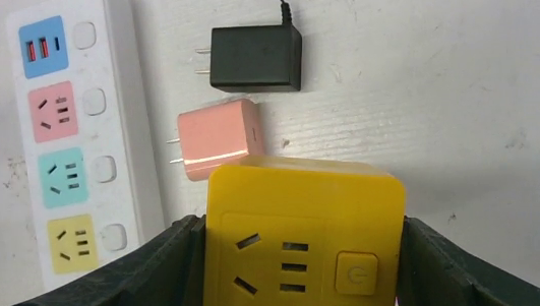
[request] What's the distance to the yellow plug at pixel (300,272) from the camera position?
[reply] 12.9 centimeters
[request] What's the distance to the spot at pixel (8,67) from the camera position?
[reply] 34.3 centimeters
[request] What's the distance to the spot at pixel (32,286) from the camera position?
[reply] 33.1 centimeters
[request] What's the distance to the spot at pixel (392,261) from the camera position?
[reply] 12.7 centimeters
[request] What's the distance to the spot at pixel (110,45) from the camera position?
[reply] 27.9 centimeters
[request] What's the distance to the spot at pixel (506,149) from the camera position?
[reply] 23.2 centimeters
